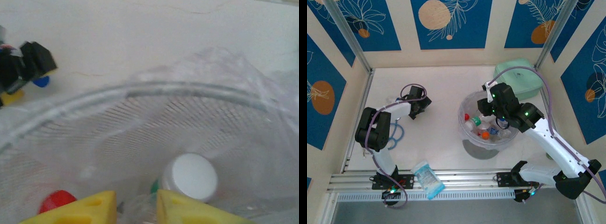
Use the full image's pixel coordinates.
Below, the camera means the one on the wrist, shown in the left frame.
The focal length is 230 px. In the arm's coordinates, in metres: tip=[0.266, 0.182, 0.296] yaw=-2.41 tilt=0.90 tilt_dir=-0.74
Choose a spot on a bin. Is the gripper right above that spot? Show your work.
Bin: pixel (124, 92)
Going straight down, the gripper lands at: (159, 218)
Offset right in the picture: about -0.006 m
Offset up in the picture: about 0.052 m
Picture right, in the arm's axes = (cos(yaw), sin(yaw)) = (cos(-2.41), sin(-2.41)) = (-0.744, -0.668)
Picture up, in the arm's axes = (-sin(yaw), cos(yaw)) = (0.668, -0.744)
Move = offset right * picture right + offset up * picture up = -0.006 * (-0.744, -0.668) + 0.052 * (0.668, -0.744) = (0.039, -0.035) m
Goal = tip + move = (0.266, 0.182) + (0.039, -0.035) = (0.305, 0.147) m
Length of the move = sqrt(0.039^2 + (-0.035)^2) = 0.052 m
Lined up (within 0.02 m)? 0.052 >= 0.02, so no
